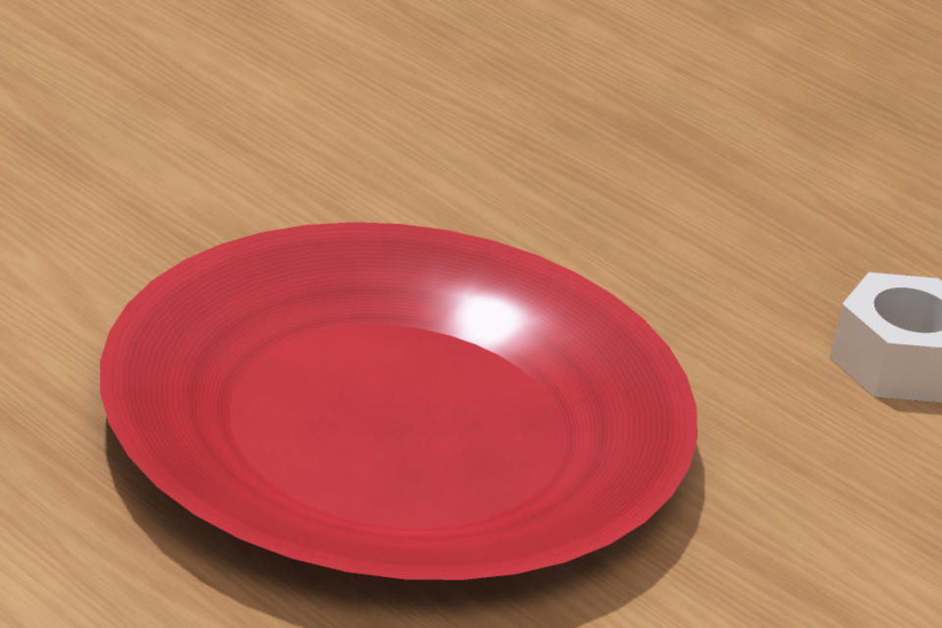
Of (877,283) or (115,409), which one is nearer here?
(115,409)

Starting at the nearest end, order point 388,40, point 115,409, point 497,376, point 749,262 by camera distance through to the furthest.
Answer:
point 115,409, point 497,376, point 749,262, point 388,40

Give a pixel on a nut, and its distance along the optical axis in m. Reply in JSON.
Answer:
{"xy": [893, 337], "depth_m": 0.752}

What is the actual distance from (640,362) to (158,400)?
5.61 inches

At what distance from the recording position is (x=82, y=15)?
35.51 inches

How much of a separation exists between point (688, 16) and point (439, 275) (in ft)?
0.774

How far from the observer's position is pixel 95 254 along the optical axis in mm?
775

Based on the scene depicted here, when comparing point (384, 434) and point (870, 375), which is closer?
point (384, 434)

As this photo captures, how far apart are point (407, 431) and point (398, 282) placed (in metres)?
0.067

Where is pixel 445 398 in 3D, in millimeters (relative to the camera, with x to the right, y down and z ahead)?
(-7, 25, 728)

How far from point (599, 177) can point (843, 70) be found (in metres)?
0.136

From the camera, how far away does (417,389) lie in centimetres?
73.0

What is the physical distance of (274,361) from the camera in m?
0.733

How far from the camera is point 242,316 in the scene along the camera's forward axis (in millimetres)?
740

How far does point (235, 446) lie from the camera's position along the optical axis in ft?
2.284

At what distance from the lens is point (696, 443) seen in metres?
0.702

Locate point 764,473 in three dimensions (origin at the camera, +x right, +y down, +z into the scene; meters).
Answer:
(0.085, 0.046, 0.723)

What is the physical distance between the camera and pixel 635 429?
712 millimetres
